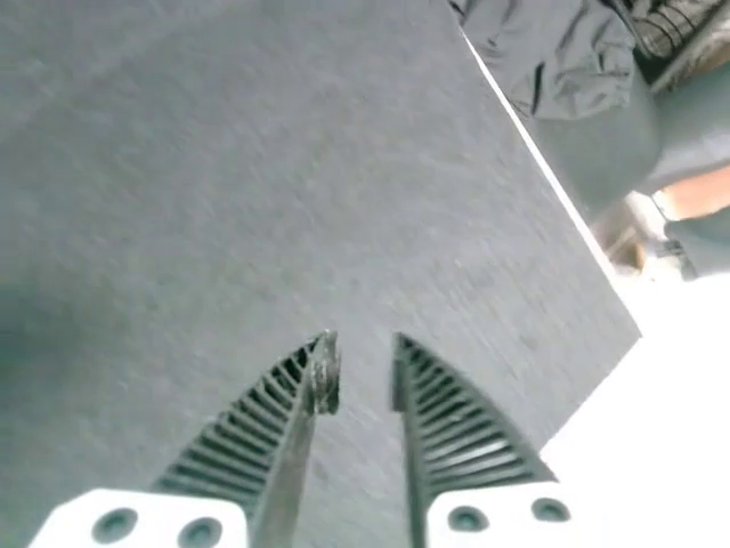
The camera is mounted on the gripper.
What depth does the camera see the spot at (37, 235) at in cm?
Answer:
22.1
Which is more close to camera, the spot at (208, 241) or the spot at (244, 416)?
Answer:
spot at (244, 416)
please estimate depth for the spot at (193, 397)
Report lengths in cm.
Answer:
24.0
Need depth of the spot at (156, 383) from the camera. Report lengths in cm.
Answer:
23.4
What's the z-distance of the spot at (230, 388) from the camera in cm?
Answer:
24.7
